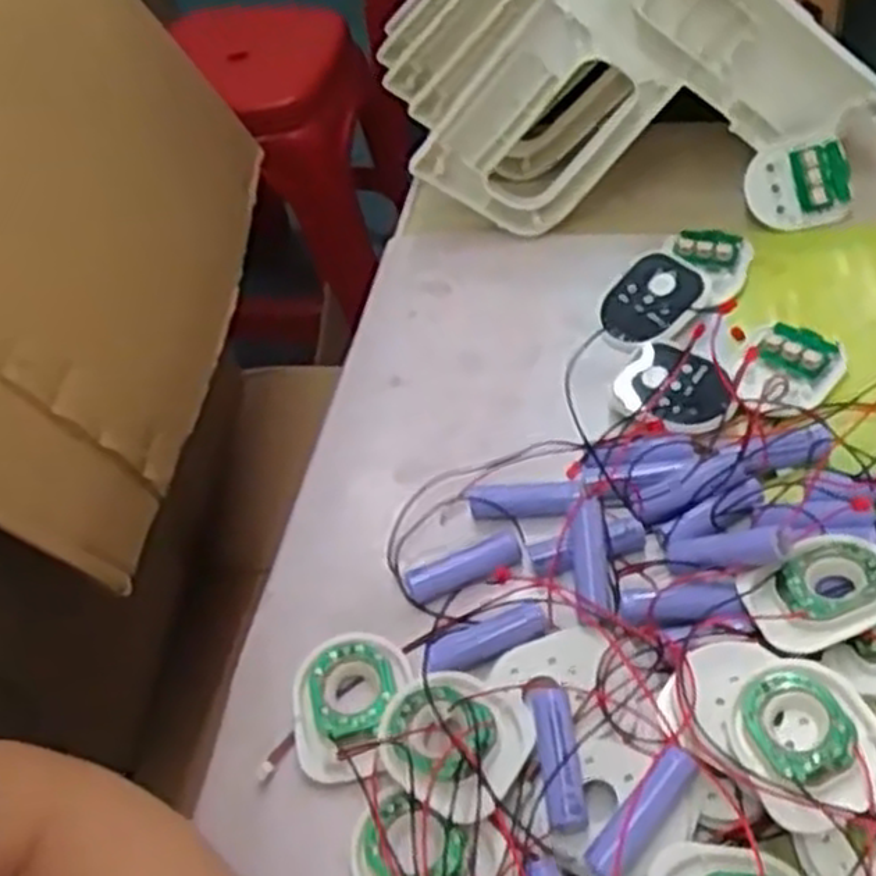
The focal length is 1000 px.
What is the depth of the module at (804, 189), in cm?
54.4
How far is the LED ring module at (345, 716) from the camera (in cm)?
39.0
